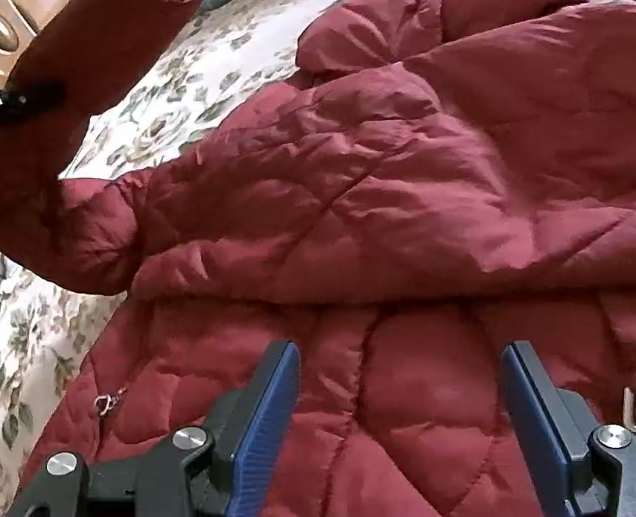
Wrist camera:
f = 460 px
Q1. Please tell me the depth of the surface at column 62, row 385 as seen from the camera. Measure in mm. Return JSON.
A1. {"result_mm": 422}

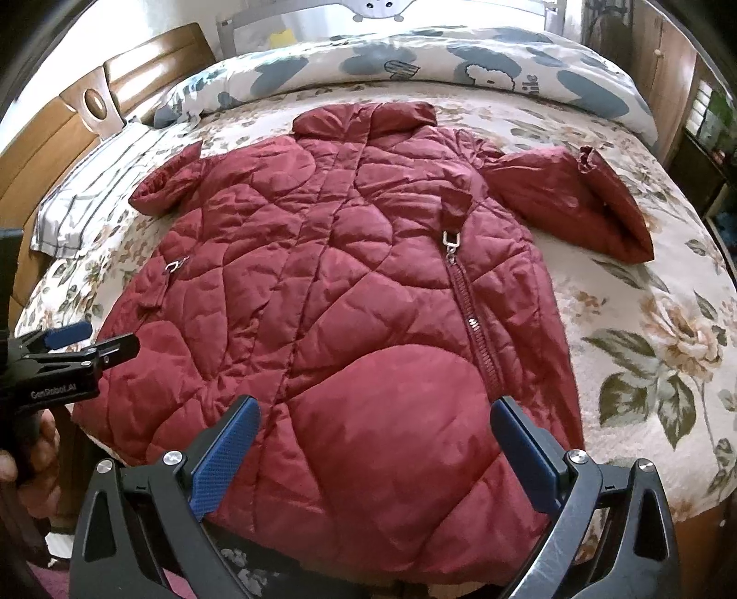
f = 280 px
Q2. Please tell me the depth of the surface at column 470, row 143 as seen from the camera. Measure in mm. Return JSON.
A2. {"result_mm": 367}

